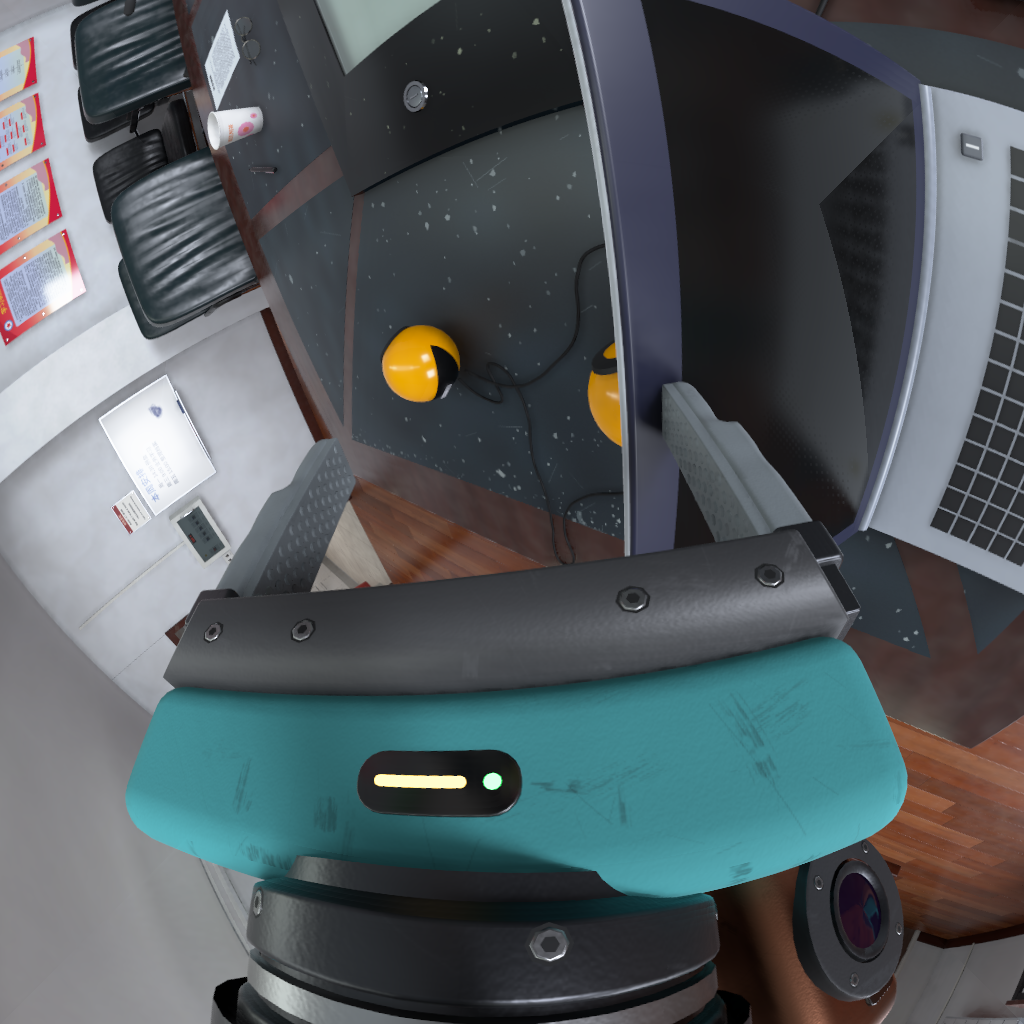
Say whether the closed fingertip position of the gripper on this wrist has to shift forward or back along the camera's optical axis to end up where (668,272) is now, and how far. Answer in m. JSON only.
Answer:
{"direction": "back", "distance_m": 0.034}

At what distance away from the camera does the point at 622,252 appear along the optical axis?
0.11 metres

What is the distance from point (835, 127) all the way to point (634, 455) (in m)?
0.16

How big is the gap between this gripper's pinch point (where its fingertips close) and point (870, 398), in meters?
0.21

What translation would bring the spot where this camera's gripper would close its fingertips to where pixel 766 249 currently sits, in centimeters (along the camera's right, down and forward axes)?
(9.2, -6.4, -2.9)

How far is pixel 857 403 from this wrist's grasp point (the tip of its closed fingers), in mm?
196

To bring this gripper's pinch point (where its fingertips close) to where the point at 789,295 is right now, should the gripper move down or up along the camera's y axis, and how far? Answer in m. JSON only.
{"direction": "up", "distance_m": 0.055}

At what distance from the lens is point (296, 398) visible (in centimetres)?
336.1

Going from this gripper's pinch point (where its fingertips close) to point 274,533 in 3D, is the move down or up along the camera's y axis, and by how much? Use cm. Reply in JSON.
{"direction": "down", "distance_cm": 3.2}

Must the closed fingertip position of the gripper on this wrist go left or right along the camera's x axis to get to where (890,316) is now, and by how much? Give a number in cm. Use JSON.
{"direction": "right", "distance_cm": 20.3}

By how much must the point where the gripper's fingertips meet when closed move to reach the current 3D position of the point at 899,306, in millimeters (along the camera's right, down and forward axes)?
(212, -84, 13)

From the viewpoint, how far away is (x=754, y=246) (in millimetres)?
120

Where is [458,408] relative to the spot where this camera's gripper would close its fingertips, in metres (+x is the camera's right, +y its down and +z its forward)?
(-0.070, -0.118, 0.473)

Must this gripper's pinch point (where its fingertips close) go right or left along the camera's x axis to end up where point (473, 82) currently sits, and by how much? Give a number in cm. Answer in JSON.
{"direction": "left", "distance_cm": 3.0}

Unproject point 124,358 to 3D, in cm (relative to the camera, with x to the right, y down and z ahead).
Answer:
(-234.2, -92.8, 193.3)

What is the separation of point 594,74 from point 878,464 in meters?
0.29

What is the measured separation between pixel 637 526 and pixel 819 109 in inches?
7.31

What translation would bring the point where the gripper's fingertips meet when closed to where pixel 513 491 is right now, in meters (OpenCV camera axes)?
(0.007, -0.003, 0.500)

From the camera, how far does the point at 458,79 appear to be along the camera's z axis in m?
0.28

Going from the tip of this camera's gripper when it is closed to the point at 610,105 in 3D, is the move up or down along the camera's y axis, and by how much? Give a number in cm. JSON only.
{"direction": "up", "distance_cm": 7.9}
